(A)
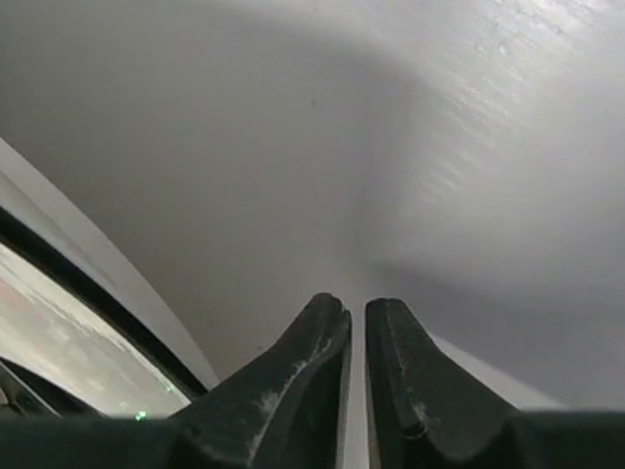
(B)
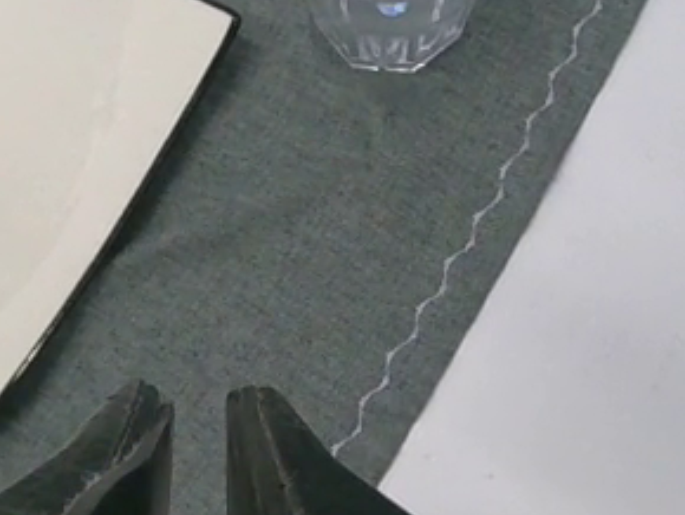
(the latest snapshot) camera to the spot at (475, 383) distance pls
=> roughly 38.2 centimetres
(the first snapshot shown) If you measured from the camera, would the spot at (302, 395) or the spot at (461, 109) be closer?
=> the spot at (302, 395)
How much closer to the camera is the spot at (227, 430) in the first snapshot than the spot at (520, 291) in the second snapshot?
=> 31.3 centimetres
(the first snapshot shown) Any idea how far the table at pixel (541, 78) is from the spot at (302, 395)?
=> roughly 6.0 centimetres
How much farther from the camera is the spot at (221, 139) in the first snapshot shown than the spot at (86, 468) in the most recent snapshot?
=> 5.9 centimetres
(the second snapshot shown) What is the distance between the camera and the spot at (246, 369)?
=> roughly 38.6 centimetres
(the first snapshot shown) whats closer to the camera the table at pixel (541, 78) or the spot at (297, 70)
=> the table at pixel (541, 78)
